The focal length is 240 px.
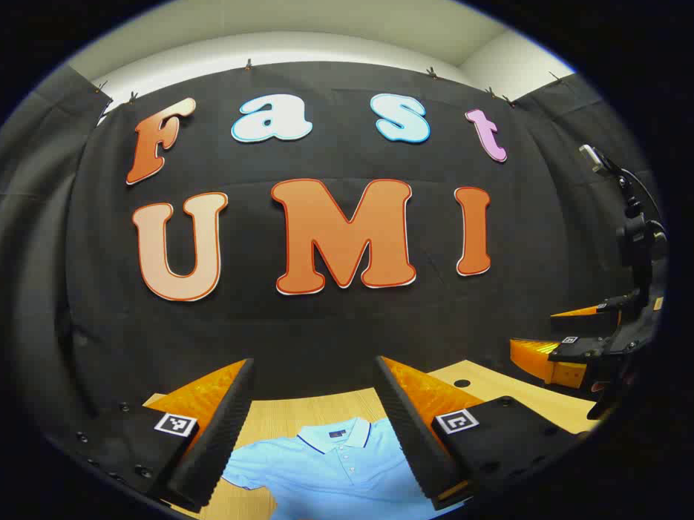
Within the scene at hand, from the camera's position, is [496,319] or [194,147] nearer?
[194,147]

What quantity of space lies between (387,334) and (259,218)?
497mm

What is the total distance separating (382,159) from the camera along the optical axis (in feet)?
1.99

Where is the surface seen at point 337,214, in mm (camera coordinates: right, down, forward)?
(-22, -129, 577)

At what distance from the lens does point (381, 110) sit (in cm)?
61.4

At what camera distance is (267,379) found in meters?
0.58

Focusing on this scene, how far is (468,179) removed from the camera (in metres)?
0.67

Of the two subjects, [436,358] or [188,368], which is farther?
[436,358]

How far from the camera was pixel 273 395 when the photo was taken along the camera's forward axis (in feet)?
1.89

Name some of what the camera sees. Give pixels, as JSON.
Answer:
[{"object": "light-blue short-sleeved polo shirt", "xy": [332, 475]}]

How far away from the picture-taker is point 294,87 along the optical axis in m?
0.56

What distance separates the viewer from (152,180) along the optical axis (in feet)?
1.57

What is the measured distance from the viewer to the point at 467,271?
66.5 cm

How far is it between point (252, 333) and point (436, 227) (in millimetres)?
605

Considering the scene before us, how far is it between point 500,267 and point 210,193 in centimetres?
93.7

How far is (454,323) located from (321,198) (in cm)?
58.0

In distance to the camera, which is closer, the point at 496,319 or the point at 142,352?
the point at 142,352

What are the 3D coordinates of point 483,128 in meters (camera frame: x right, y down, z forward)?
(0.585, -0.601, 0.709)
